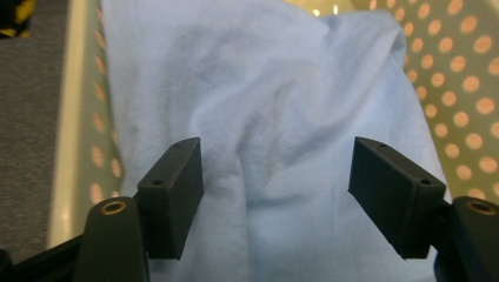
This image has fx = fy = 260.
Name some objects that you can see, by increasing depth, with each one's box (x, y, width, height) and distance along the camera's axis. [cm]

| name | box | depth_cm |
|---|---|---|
| beige plastic laundry basket | [48, 0, 451, 247] | 15.6 |
| light blue cloth | [104, 0, 340, 282] | 15.8 |

